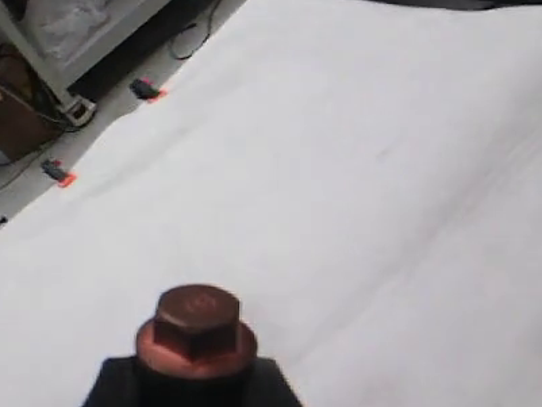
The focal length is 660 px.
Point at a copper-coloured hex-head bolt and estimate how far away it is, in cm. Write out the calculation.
Location: (198, 336)
Endpoints: (139, 331), (250, 331)
Span in the image = 250 - 139 = 111 px
Physical span ≈ 1.8 cm
Distance from the camera = focal length * physical span / span in the image = 660 * 1.8 / 111 = 10.7 cm
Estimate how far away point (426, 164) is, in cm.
44.1
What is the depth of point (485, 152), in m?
0.422
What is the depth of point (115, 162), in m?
0.655
